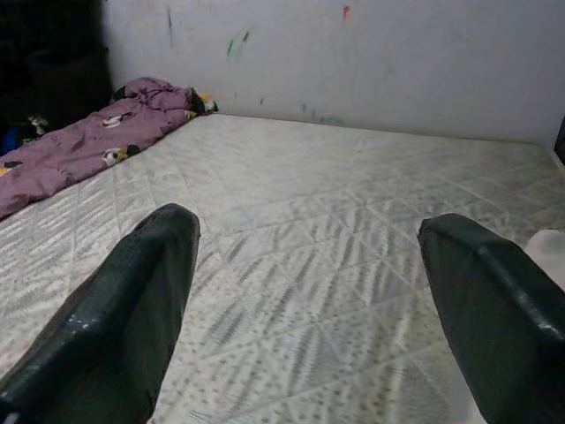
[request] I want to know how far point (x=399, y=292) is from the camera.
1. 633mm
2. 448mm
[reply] 1
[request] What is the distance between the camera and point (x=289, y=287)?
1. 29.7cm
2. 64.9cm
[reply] 2
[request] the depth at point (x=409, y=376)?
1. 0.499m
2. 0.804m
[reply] 1
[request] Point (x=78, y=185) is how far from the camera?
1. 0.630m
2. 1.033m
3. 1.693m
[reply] 2
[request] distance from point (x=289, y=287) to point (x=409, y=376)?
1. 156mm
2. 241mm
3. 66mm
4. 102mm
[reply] 2
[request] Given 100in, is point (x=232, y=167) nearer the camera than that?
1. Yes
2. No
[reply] 1
